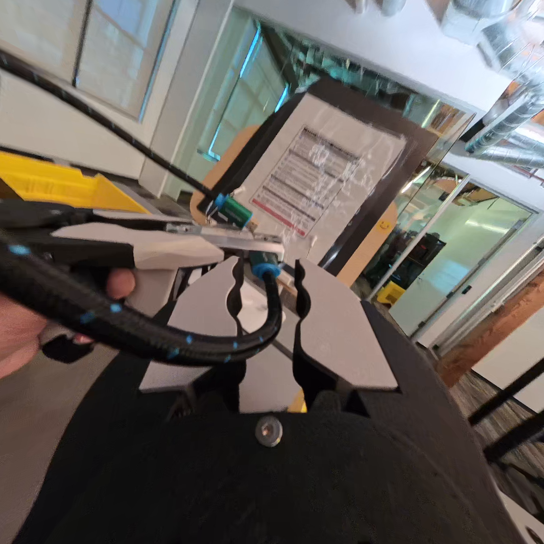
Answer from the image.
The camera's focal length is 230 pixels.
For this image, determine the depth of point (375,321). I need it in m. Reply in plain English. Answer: The distance between the lens and point (375,321) is 0.08 metres.
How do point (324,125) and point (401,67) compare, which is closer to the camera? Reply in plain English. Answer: Point (324,125) and point (401,67) differ in depth, and the closer of them is point (324,125).
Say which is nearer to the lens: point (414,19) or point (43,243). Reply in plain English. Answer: From the camera's viewpoint, the closer of point (414,19) and point (43,243) is point (43,243).
